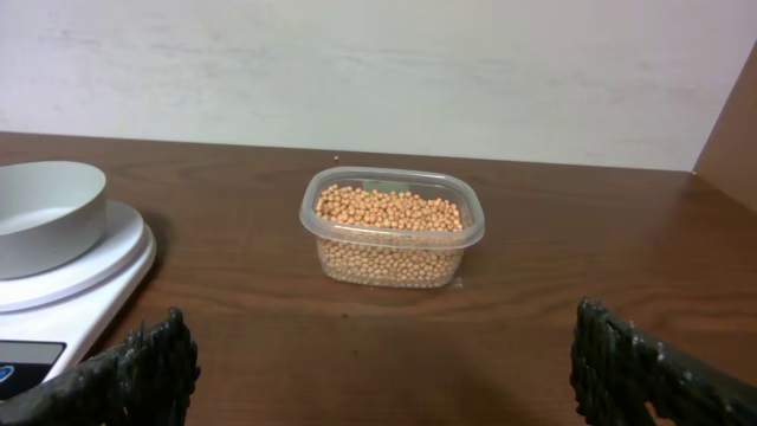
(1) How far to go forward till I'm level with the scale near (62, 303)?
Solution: 15.5 centimetres
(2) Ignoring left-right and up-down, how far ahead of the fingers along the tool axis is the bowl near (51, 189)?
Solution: 23.9 centimetres
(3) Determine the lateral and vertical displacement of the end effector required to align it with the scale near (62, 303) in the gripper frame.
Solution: Left 23.3 centimetres / down 10.8 centimetres
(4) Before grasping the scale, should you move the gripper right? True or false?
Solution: False
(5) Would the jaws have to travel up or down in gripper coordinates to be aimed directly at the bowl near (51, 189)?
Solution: Down
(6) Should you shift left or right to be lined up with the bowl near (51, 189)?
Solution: Left
